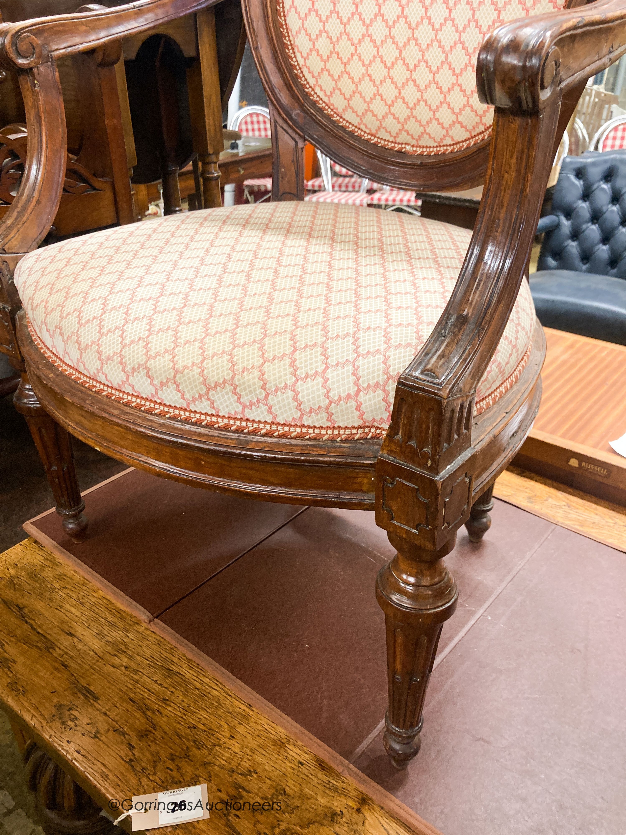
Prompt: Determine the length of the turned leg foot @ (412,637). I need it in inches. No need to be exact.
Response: 9 inches.

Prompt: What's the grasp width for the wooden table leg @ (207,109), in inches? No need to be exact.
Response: 2 inches.

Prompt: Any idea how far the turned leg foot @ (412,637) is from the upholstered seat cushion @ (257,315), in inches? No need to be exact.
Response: 15 inches.

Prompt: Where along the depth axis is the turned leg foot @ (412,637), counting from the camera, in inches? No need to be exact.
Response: 38 inches.

